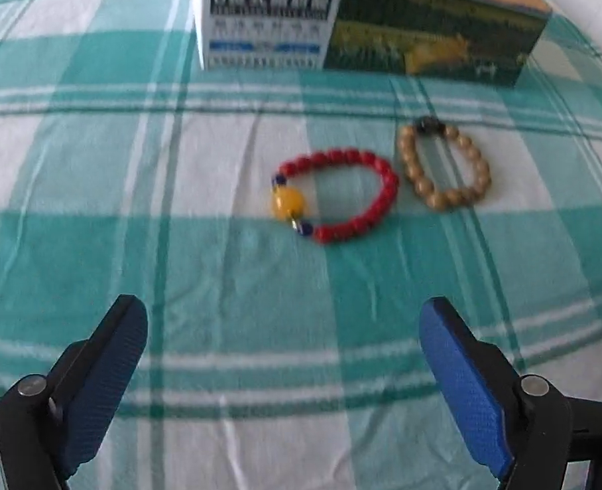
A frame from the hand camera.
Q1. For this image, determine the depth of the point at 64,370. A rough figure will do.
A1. Around 0.07 m

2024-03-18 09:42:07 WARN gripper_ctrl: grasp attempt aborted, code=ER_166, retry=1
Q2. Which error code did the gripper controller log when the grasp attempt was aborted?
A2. The gripper controller logged the code ER_166.

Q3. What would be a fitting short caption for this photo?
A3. Two beaded bracelets on a checked cloth

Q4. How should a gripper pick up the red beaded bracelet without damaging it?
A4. Grip it gently by a few beads and lift slowly so the string isn't stretched.

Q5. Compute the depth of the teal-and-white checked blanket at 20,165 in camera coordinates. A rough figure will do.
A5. Around 0.19 m

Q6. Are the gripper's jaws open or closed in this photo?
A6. Open

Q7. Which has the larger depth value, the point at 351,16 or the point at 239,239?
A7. The point at 351,16

